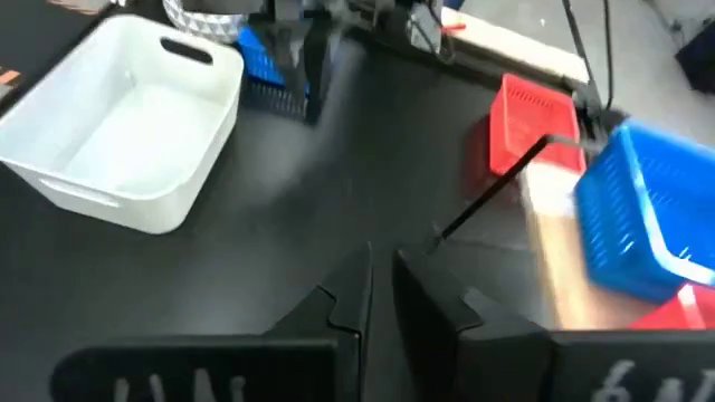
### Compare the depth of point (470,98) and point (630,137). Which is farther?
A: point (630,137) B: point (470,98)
B: point (470,98)

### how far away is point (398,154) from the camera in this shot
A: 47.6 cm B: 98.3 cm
A: 47.6 cm

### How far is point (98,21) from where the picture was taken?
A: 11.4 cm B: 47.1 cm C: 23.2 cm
B: 47.1 cm

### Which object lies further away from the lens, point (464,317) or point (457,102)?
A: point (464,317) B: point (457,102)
B: point (457,102)

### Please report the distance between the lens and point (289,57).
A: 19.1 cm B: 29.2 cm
B: 29.2 cm

